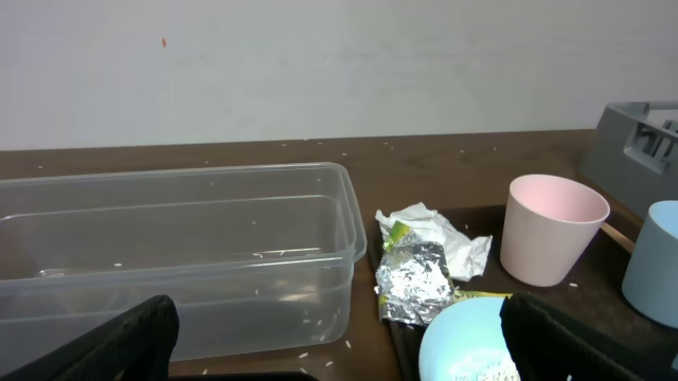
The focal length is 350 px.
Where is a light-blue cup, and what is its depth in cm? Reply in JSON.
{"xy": [650, 278], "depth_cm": 26.5}
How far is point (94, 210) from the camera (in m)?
0.315
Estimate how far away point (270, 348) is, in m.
0.259
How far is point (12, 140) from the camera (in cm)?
56.8
